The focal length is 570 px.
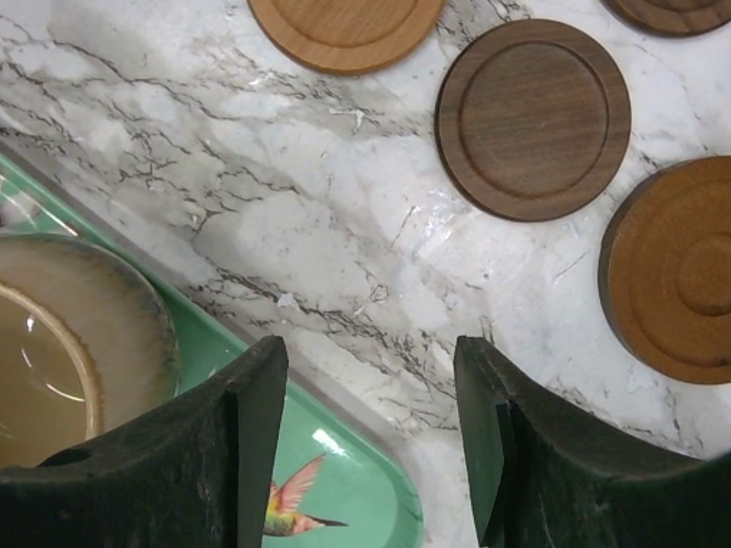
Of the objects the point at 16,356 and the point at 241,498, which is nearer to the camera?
the point at 241,498

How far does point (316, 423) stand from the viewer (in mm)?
273

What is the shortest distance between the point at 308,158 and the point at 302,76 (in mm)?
36

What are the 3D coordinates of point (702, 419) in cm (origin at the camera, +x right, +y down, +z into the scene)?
(17.2, 7.4, 27.6)

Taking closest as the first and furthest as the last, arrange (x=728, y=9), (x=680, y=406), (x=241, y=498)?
(x=241, y=498) < (x=728, y=9) < (x=680, y=406)

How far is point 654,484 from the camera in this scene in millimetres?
43

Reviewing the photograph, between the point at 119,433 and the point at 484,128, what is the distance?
20.8cm

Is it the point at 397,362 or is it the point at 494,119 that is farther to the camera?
the point at 397,362

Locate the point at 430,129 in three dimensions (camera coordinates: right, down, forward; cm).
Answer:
(3.0, -6.6, 25.7)

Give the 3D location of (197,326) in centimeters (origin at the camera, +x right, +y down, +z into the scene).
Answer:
(-7.7, 2.4, 26.4)

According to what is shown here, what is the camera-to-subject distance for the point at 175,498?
7.3 centimetres

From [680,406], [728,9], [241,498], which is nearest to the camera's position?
[241,498]

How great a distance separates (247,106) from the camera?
256 mm

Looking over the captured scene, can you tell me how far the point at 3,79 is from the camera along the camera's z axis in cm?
25.5

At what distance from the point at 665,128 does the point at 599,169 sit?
1.58 inches

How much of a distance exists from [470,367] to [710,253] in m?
0.20

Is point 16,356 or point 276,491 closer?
point 16,356

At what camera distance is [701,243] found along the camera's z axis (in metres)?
0.26

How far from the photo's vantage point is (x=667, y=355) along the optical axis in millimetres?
262

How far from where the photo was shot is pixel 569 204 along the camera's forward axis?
255 mm

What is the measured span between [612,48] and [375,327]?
0.17 metres

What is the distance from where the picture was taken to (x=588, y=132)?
9.89 inches

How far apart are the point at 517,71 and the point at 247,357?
0.19 meters
